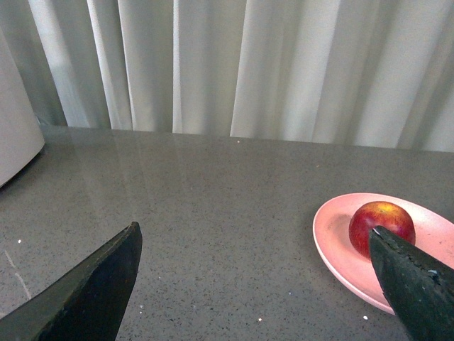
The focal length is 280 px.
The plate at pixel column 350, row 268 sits 33.5 cm from the gripper's fingertips.
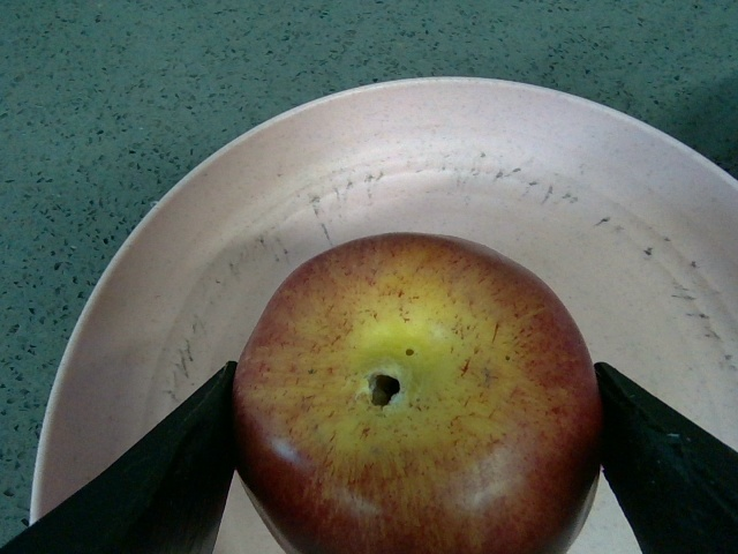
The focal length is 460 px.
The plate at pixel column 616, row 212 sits 10.8 cm from the gripper's fingertips.
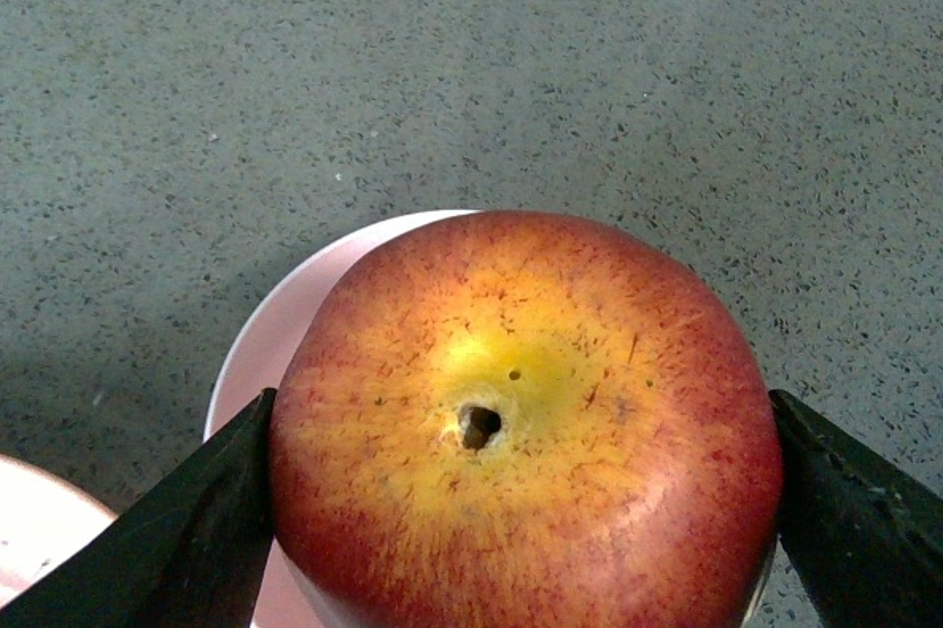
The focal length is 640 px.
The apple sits 3.1 cm from the gripper's fingertips.
